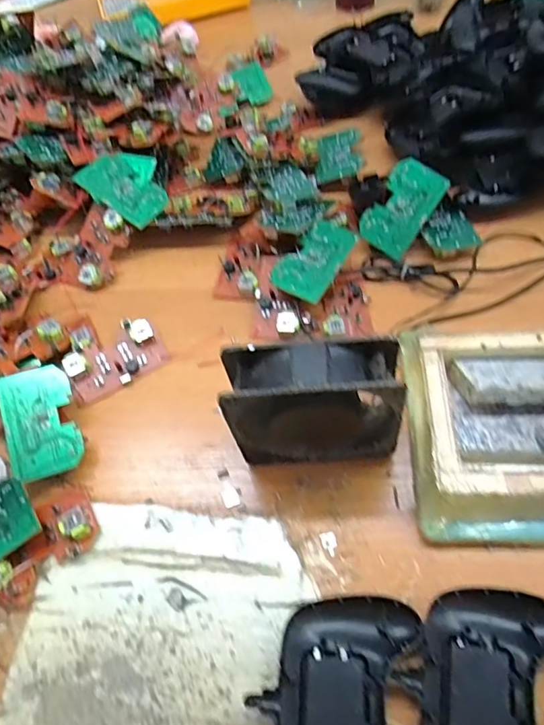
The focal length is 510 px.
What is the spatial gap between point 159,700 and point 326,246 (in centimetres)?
38.9

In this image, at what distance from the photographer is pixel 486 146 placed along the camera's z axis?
562mm

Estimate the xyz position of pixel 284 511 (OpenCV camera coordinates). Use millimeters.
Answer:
(10, 115, 399)

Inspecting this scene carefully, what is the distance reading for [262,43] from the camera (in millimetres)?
747

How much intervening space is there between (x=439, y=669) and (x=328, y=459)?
15.7 cm

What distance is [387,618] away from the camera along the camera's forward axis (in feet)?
1.128

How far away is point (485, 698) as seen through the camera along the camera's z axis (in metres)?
0.315

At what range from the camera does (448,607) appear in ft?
1.120

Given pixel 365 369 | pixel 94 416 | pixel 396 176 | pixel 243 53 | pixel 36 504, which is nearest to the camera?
pixel 365 369

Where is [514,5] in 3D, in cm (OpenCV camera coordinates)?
(30.2, -44.5, 61.1)

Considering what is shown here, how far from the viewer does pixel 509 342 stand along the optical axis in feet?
1.348

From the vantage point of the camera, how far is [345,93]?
0.629 m

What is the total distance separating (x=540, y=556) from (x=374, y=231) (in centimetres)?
32.4

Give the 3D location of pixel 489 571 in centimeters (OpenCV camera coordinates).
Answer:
(15.6, 14.9, 36.4)

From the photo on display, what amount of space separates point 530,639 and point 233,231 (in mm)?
446

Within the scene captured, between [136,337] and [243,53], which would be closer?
[136,337]

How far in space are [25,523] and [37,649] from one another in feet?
0.282

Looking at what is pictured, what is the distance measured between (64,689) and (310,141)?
1.855 feet

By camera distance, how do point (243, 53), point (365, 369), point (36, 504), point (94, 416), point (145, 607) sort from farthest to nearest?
point (243, 53), point (94, 416), point (36, 504), point (145, 607), point (365, 369)

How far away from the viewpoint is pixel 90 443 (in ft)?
1.457

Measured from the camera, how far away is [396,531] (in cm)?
38.3

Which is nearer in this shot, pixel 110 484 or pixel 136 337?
pixel 110 484

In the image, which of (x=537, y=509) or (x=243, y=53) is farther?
(x=243, y=53)
